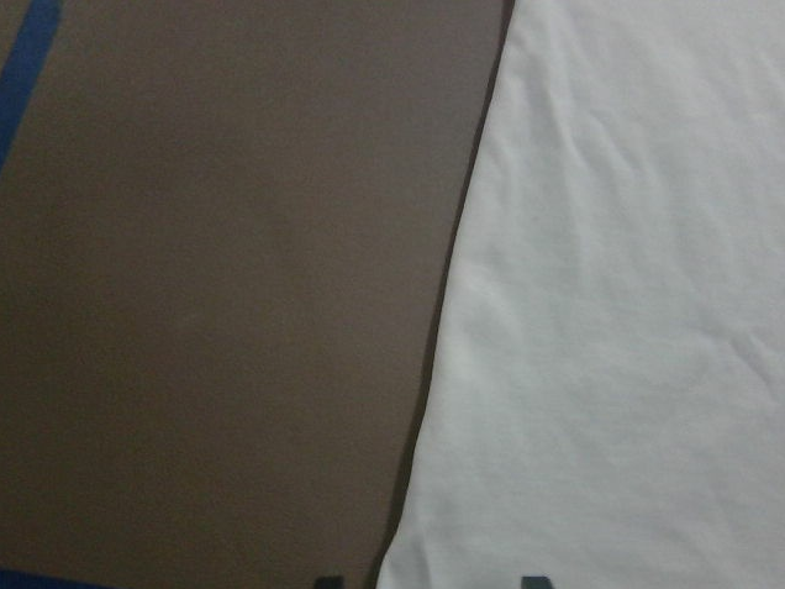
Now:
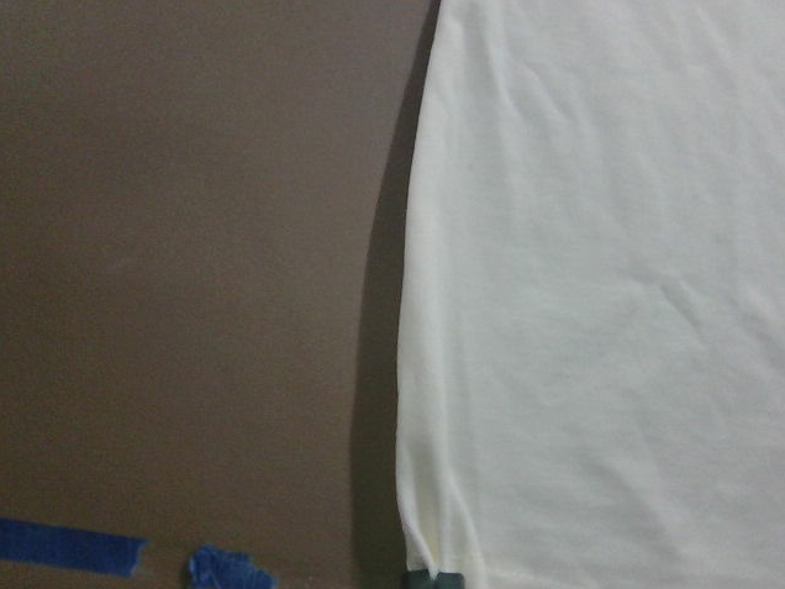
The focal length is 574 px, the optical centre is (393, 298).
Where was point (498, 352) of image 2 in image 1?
[566, 410]
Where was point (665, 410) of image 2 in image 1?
[738, 470]
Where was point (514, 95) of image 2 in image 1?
[579, 146]
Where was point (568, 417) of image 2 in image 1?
[639, 478]
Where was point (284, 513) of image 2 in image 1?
[352, 576]
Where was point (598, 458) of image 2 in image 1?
[670, 521]
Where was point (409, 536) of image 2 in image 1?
out of view
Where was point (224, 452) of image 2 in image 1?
[291, 513]
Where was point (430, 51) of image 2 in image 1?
[495, 101]
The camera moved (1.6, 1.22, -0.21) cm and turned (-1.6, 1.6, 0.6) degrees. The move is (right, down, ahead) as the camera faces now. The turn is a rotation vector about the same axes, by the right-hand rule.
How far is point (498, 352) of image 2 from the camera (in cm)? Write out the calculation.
Same point in image 1: (566, 410)
Lens distortion: small
With the camera's turn undone = (566, 410) rotated by (1.6, -1.6, -0.6) degrees = (549, 391)
Disparity in x = 549 - 498 = 51 px
Pixels from centre = 549 - 393 = 156 px
Depth = (focal length × move right - pixels from centre × move ahead) / disparity = (574 × 1.6 - 156 × (-0.21)) / 51 = (918.4 - (-32.76)) / 51 = 951.16 / 51 = 18.7 cm
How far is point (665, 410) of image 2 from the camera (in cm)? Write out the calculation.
Same point in image 1: (738, 470)
Lens distortion: small
With the camera's turn undone = (738, 470) rotated by (1.6, -1.6, -0.6) degrees = (716, 447)
Disparity in x = 716 - 665 = 51 px
Pixels from centre = 716 - 393 = 323 px
Depth = (focal length × move right - pixels from centre × move ahead) / disparity = (574 × 1.6 - 323 × (-0.21)) / 51 = (918.4 - (-67.83)) / 51 = 986.23 / 51 = 19.3 cm
